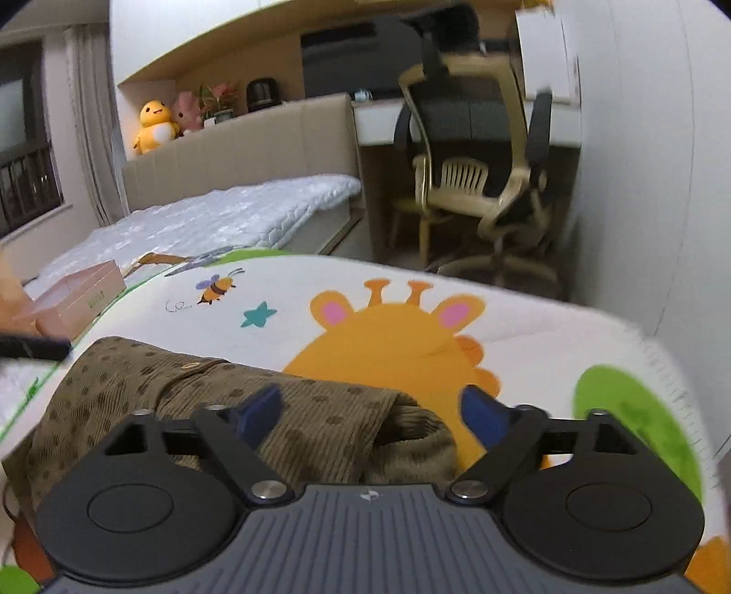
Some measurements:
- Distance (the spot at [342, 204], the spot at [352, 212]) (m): 0.133
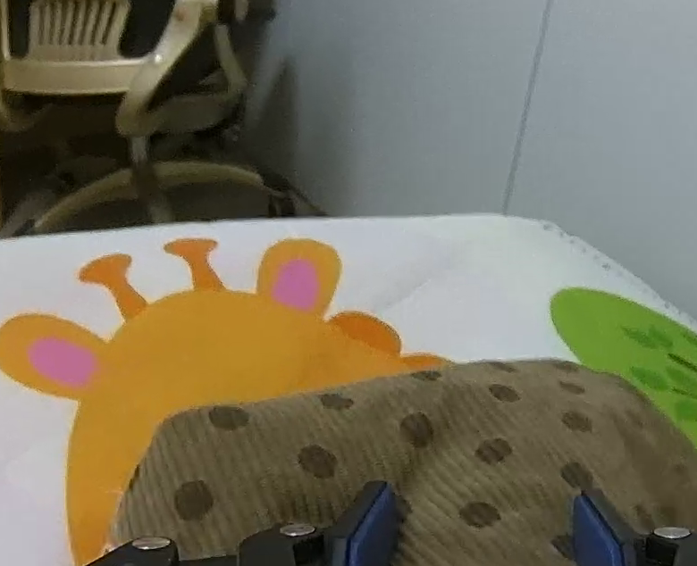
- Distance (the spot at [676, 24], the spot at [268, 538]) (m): 0.735
